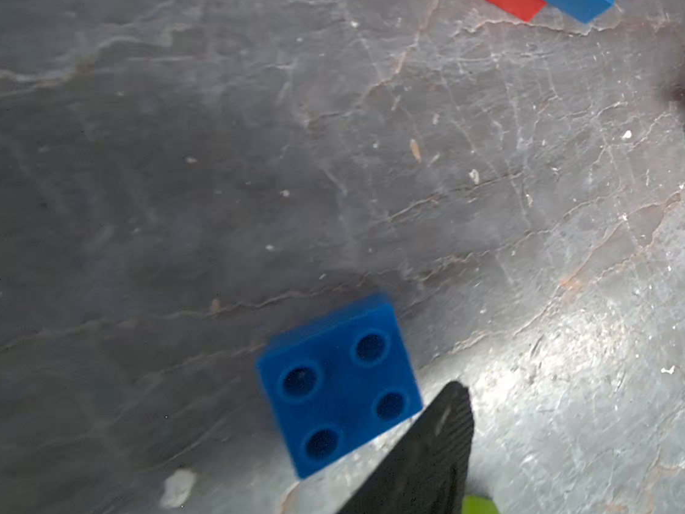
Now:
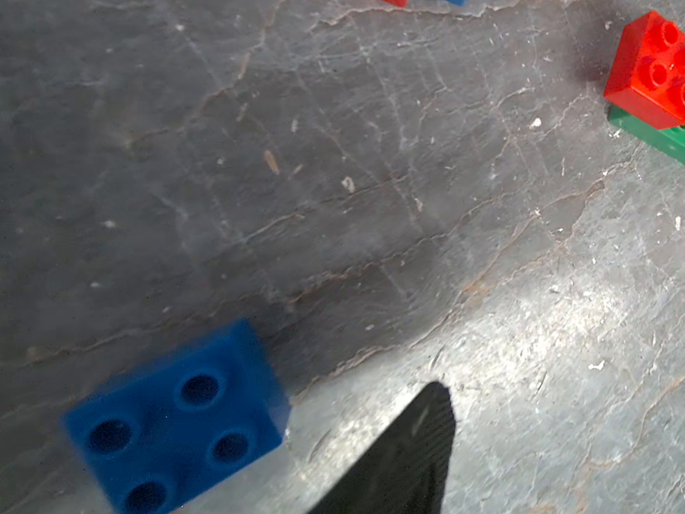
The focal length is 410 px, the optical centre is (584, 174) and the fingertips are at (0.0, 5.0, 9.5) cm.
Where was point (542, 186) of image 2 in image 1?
[630, 193]
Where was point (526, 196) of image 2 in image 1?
[616, 201]
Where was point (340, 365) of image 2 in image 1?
[456, 344]
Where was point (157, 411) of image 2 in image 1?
[335, 364]
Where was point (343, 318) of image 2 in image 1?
[462, 300]
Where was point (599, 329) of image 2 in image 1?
[671, 334]
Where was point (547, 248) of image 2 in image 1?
[631, 252]
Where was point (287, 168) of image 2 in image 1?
[427, 157]
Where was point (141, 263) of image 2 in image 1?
[307, 231]
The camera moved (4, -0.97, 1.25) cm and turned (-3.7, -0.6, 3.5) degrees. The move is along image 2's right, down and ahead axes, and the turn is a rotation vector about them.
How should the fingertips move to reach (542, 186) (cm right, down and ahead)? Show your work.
In image 1: (630, 193)
Lens distortion: small
Without the rotation = (630, 193) rotated by (3.7, 0.6, -3.5) degrees = (635, 164)
Disparity in x = 635 - 542 = 93 px
Pixels from centre = 635 - 584 = 51 px
Depth = (focal length * move right - pixels from centre * move ahead) / disparity = (410 * 4 - 51 * 1.25) / 93 = (1640 - 63.75) / 93 = 1576.25 / 93 = 16.9 cm
Right of the camera = (x - centre x) * depth / focal length = (542 - 584) * 16.9 / 410 = -1.7 cm
Down from the camera = (y - centre y) * depth / focal length = (186 - 174) * 16.9 / 410 = 0.5 cm
From the fingertips = (right, down, depth) - fingertips = (-1.7, 0.5, 16.9) - (0.0, 5.0, 9.5) = (-1.7, -4.5, 7.4) cm
Between the fingers? no
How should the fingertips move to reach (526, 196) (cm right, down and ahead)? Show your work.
In image 1: (616, 201)
Lens distortion: small
Without the rotation = (616, 201) rotated by (3.7, 0.6, -3.5) degrees = (621, 172)
Disparity in x = 621 - 526 = 95 px
Pixels from centre = 621 - 584 = 37 px
Depth = (focal length * move right - pixels from centre * move ahead) / disparity = (410 * 4 - 37 * 1.25) / 95 = (1640 - 46.25) / 95 = 1593.75 / 95 = 16.8 cm
Right of the camera = (x - centre x) * depth / focal length = (526 - 584) * 16.8 / 410 = -2.4 cm
Down from the camera = (y - centre y) * depth / focal length = (196 - 174) * 16.8 / 410 = 0.9 cm
From the fingertips = (right, down, depth) - fingertips = (-2.4, 0.9, 16.8) - (0.0, 5.0, 9.5) = (-2.4, -4.1, 7.3) cm
Between the fingers? no
